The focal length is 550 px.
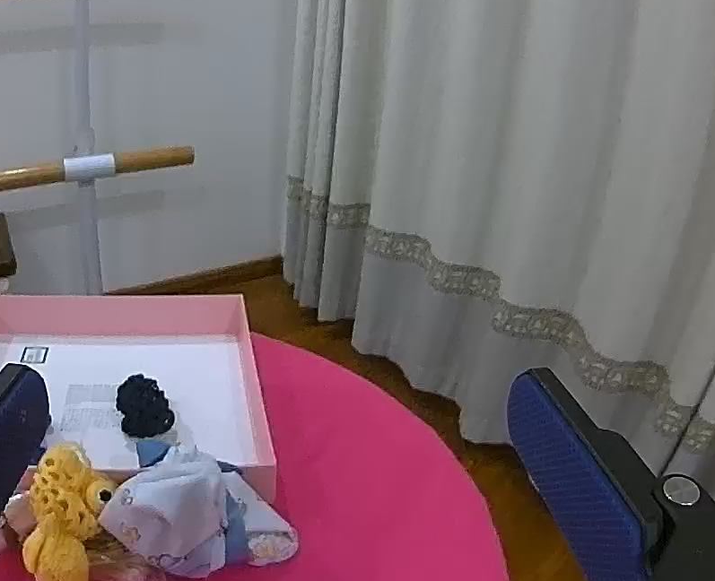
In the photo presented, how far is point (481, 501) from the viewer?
416 mm

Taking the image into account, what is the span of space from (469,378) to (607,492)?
1.40m

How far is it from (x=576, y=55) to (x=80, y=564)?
1.06m

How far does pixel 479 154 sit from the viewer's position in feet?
4.00

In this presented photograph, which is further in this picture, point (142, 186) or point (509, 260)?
point (142, 186)

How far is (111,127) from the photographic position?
149.3 centimetres

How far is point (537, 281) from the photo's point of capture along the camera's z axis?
116.8cm

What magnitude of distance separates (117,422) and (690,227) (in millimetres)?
962

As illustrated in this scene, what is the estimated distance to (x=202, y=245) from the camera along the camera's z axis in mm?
1902

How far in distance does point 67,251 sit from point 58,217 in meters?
0.12

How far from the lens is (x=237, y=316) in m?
0.56

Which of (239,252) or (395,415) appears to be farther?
(239,252)

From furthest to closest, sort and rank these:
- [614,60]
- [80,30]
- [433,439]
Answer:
1. [80,30]
2. [614,60]
3. [433,439]

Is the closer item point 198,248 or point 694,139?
point 694,139

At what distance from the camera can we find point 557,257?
1135 millimetres

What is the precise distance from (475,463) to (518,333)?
382 mm

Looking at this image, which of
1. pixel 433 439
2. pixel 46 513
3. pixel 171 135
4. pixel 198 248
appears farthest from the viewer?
pixel 198 248

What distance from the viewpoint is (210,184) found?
1805 millimetres

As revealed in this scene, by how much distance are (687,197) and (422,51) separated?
0.72m

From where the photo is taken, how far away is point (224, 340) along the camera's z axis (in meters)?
0.56

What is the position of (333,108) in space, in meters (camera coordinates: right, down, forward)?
(-0.064, -0.519, 1.542)

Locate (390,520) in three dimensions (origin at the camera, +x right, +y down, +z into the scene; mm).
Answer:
(29, 172, 393)

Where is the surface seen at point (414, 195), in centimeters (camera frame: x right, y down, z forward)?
(14.9, -24.5, 143.4)
